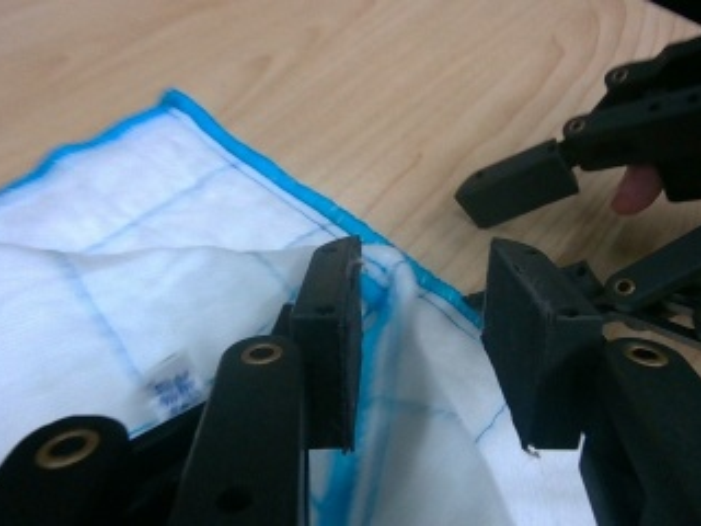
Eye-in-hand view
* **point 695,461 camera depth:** 4.9 cm
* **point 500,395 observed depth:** 15.1 cm
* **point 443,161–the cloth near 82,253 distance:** 14.4 cm
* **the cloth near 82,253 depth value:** 17.1 cm
